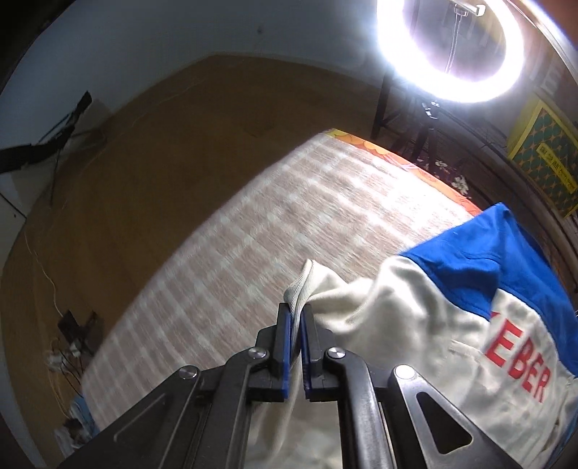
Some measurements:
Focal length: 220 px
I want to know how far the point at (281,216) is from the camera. 26 centimetres from the camera.
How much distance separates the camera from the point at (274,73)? Roughly 107 centimetres from the viewpoint.
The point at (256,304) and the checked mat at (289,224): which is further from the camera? The checked mat at (289,224) is further.
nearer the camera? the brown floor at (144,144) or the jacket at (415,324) I'd say the jacket.
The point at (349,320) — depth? It's about 16 centimetres away.
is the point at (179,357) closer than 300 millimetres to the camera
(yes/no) Yes.
